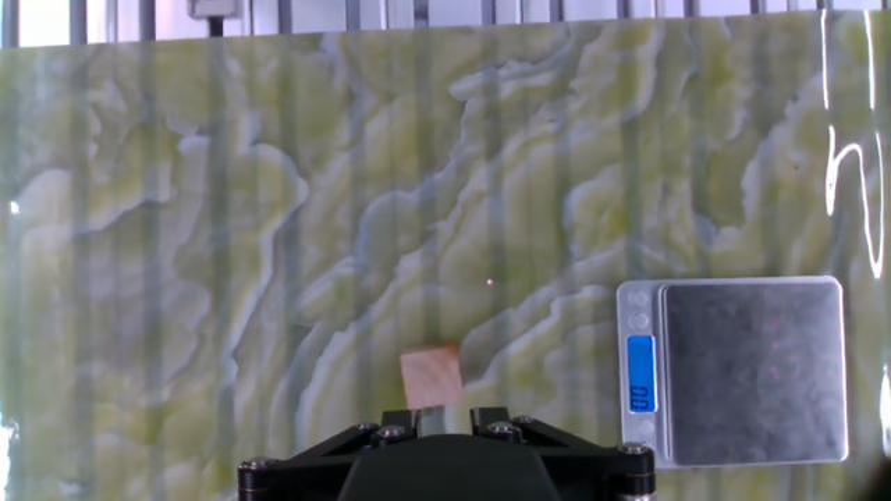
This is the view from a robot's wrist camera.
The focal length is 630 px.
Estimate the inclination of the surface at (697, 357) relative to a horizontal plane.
~3 deg.

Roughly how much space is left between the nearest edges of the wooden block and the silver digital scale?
~9.1 centimeters.

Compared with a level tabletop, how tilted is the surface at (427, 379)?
~1 deg.

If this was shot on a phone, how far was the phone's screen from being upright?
~87 deg.

